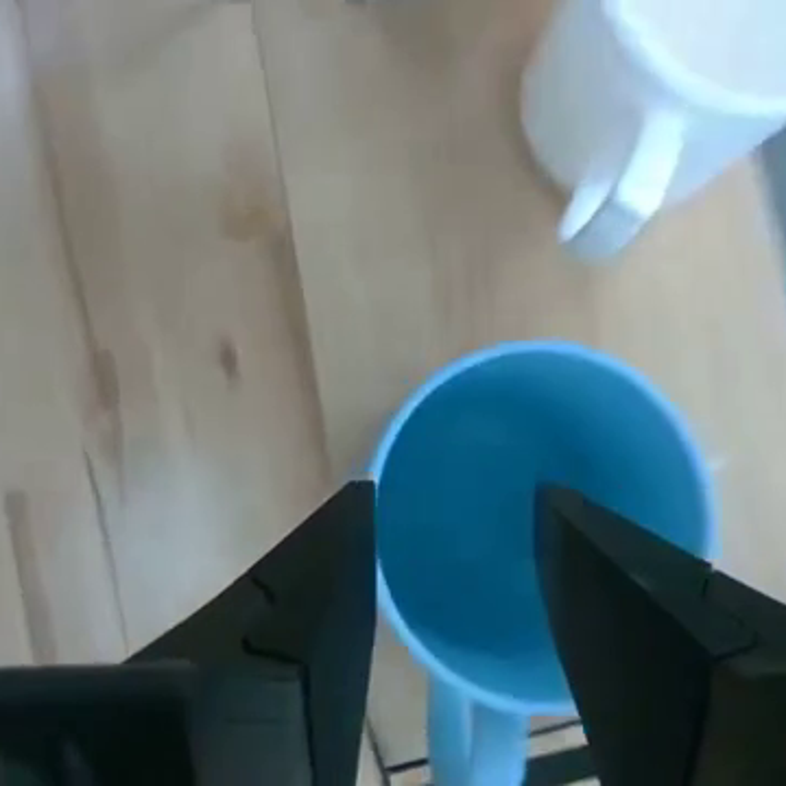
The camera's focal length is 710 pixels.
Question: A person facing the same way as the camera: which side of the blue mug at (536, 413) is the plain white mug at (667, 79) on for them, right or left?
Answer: Right

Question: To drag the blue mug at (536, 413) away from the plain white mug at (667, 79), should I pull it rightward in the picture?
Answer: No

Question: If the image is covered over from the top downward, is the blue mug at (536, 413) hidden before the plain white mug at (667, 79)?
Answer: No

